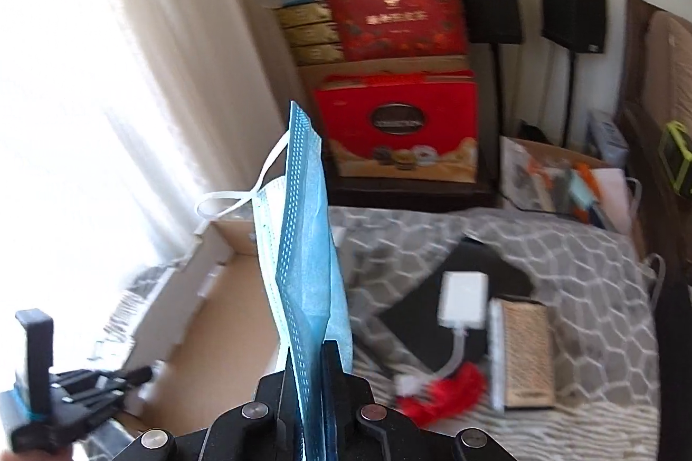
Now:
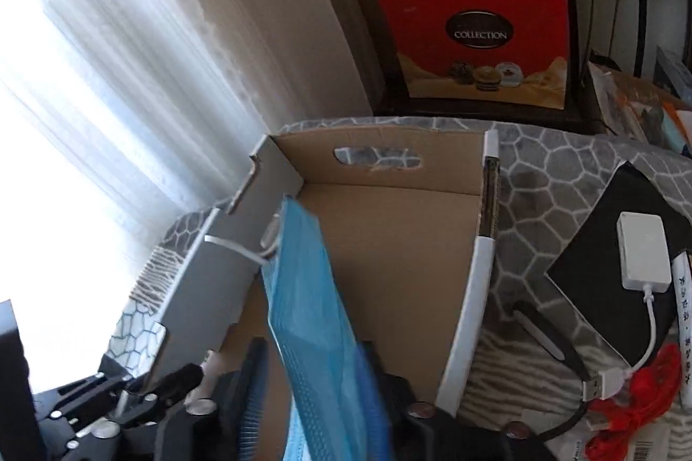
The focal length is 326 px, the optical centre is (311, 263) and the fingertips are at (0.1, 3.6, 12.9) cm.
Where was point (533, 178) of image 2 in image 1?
[387, 251]
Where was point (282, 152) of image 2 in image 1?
[219, 232]
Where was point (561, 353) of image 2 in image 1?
[378, 368]
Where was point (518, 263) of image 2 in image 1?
[359, 310]
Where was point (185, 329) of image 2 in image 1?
[147, 344]
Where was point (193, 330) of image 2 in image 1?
[151, 345]
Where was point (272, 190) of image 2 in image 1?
[210, 258]
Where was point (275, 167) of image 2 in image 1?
[213, 243]
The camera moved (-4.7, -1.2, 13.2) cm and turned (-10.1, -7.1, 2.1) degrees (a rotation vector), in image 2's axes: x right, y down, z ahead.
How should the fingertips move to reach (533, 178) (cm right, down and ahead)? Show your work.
Same point in image 1: (387, 251)
Lens distortion: too large to triangulate
Depth by eye ≈ 20.3 cm
Right of the camera ≈ 17.3 cm
Down from the camera ≈ -6.6 cm
Offset = (right, down, depth) - fingertips = (17.3, -6.6, 20.3) - (0.1, 3.6, 12.9) = (17.2, -10.2, 7.4) cm
Between the fingers? no
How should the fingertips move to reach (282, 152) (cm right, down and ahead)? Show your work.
Same point in image 1: (219, 232)
Lens distortion: too large to triangulate
Depth by eye ≈ 26.5 cm
Right of the camera ≈ -2.4 cm
Down from the camera ≈ -9.4 cm
Offset = (right, down, depth) - fingertips = (-2.4, -9.4, 26.5) - (0.1, 3.6, 12.9) = (-2.5, -13.0, 13.6) cm
Between the fingers? no
